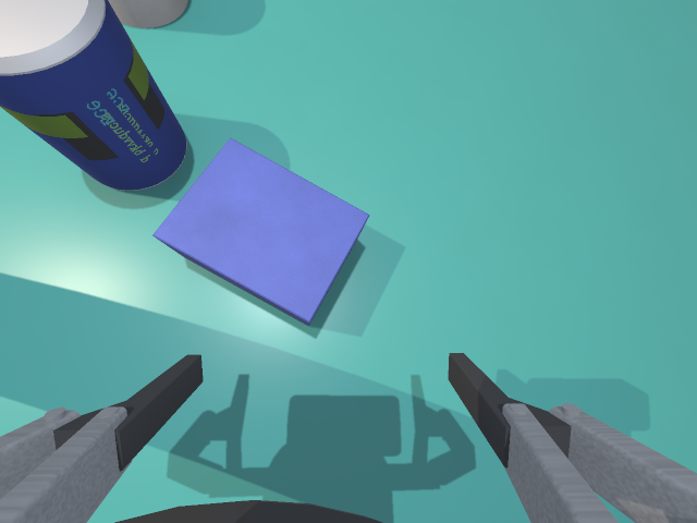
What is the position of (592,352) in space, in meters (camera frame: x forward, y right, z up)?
(0.246, 0.199, -0.074)

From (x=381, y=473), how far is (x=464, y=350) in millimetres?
104

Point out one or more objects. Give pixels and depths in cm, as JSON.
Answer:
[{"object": "box", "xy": [264, 230], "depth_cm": 18.2}, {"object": "can", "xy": [87, 92], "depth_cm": 14.7}]

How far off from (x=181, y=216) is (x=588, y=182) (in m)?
0.35

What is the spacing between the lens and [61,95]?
0.14 metres

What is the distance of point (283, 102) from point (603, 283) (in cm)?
32.1

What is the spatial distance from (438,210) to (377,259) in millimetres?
71

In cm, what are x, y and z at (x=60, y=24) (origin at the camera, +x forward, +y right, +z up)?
(13.0, -12.4, 10.2)

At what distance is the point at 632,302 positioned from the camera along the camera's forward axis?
0.862 feet

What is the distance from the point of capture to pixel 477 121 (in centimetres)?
28.9

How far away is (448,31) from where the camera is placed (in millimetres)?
314

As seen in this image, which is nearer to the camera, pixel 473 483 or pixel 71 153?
pixel 71 153

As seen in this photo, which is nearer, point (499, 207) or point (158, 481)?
point (158, 481)

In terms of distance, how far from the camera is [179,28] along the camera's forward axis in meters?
0.27

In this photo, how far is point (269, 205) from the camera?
187mm

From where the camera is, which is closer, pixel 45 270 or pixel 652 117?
pixel 45 270

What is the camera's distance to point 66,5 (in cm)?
13.3

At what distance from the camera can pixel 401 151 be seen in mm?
269
